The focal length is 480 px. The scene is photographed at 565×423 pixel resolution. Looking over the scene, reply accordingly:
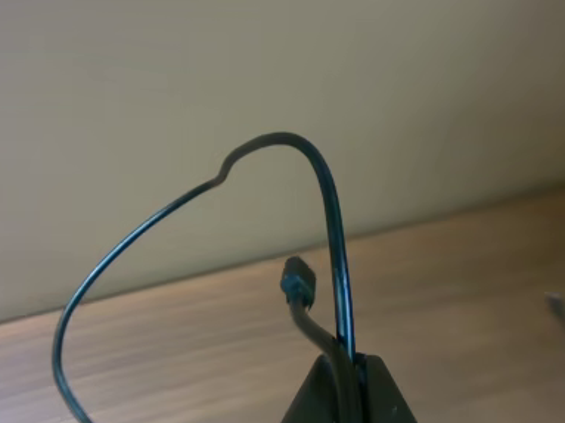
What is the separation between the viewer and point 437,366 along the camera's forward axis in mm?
540

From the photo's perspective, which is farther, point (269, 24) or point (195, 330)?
point (195, 330)

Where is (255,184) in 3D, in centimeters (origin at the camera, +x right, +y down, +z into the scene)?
(-2.8, -3.1, 56.0)

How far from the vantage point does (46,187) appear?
504 mm

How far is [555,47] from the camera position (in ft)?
1.607

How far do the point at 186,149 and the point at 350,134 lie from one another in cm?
17.5

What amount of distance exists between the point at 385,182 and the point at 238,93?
0.239m

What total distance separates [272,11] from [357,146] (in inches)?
7.77

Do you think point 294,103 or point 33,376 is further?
point 33,376

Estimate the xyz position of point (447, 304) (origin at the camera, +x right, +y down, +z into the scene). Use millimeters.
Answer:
(211, 118, 588)

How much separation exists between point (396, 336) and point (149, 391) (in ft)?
0.942

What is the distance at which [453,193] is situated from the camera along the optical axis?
2.147 feet

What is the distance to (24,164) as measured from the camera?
1.565 ft

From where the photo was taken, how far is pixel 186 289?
0.639 metres

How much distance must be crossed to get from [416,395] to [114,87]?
43.8 centimetres

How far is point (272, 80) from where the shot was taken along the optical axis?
0.456 meters

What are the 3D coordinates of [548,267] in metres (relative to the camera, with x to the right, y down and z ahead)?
(0.359, 0.077, 0.605)

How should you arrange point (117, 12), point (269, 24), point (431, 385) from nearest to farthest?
point (117, 12), point (269, 24), point (431, 385)

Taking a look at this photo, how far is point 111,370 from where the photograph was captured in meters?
0.580

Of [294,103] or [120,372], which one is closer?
[294,103]

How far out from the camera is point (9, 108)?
430 mm

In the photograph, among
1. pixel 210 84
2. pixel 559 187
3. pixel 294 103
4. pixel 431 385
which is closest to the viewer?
pixel 210 84

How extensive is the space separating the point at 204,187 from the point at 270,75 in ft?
0.484
